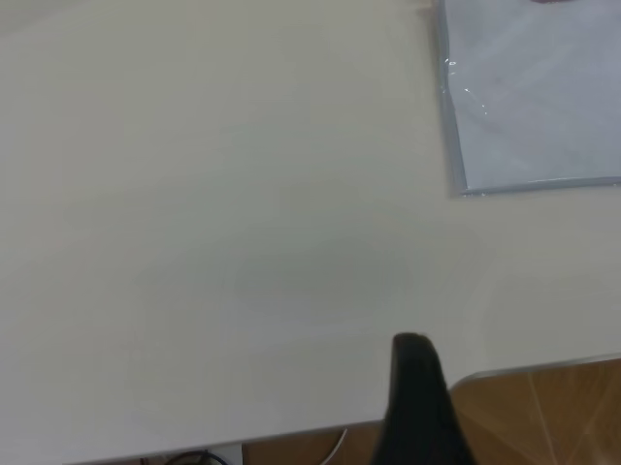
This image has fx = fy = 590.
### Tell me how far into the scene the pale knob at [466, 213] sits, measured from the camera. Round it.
No pale knob in view.

### From this vantage point, how far off is the spot at pixel [227, 255]? No need to be exact.
504 mm.

### Which of the two, the spot at pixel [131, 57] or the spot at pixel [123, 346], is further from the camera?
The spot at pixel [131, 57].

### Need the closer of the spot at pixel [224, 69] and the wooden floor at [543, 418] to the camera.
The spot at pixel [224, 69].

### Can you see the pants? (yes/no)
No.

